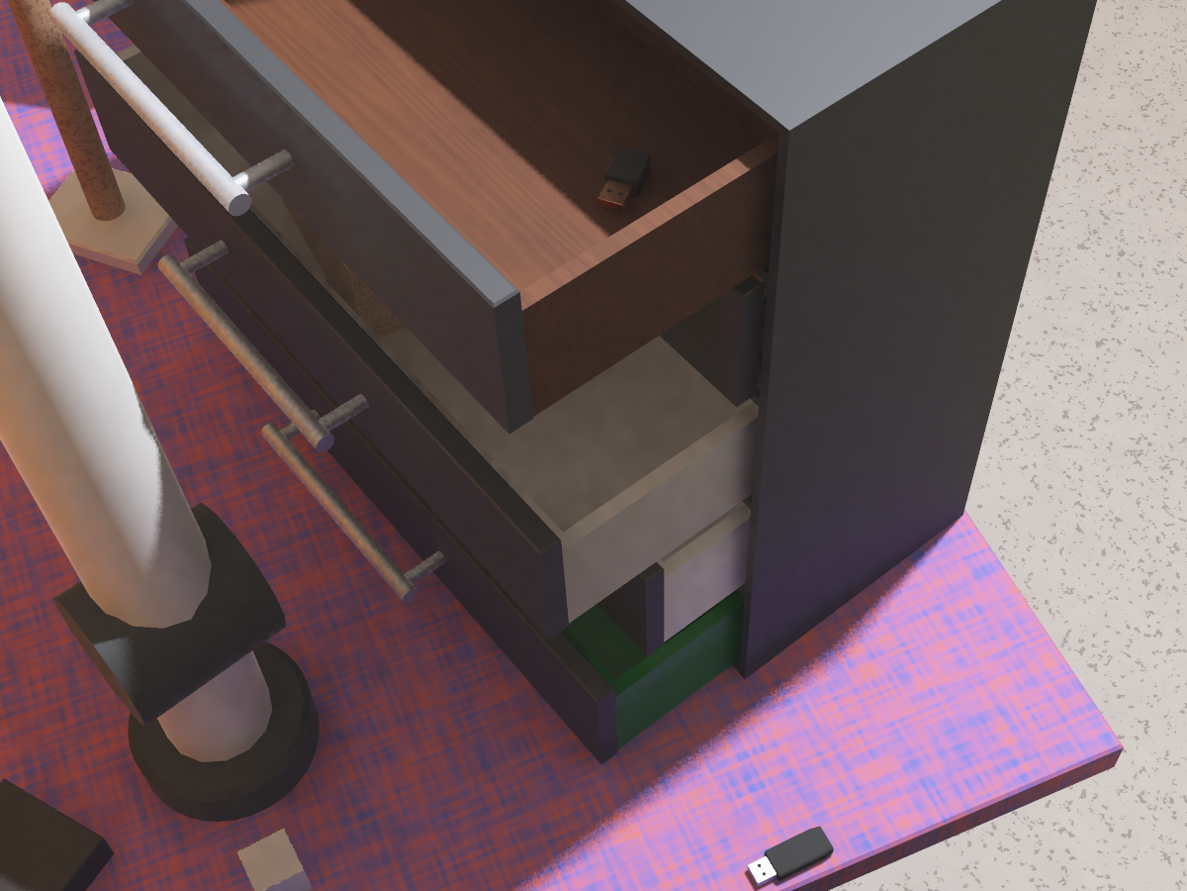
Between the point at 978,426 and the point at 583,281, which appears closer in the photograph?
the point at 583,281

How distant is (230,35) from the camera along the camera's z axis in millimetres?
693

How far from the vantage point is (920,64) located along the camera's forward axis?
0.670 metres

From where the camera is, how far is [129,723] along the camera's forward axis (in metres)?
0.958

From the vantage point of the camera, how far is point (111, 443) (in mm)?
734

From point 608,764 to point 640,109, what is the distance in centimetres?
39.0

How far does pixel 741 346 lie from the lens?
743 millimetres

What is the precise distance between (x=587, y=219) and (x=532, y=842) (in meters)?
0.384

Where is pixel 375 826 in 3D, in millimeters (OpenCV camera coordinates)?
(-123, 214, 950)

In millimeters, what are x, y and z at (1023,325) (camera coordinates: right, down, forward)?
(569, -159, 2234)

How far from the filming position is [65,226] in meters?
1.210

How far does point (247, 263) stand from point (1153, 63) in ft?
6.479

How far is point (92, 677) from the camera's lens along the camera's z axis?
1012 mm

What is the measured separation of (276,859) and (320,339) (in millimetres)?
285

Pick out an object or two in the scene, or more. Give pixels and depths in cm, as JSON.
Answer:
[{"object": "cube", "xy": [274, 864], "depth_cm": 91.0}]

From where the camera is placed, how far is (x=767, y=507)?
854mm

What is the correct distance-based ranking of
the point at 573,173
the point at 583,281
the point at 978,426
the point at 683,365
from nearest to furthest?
the point at 583,281, the point at 573,173, the point at 683,365, the point at 978,426

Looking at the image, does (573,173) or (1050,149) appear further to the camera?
(1050,149)
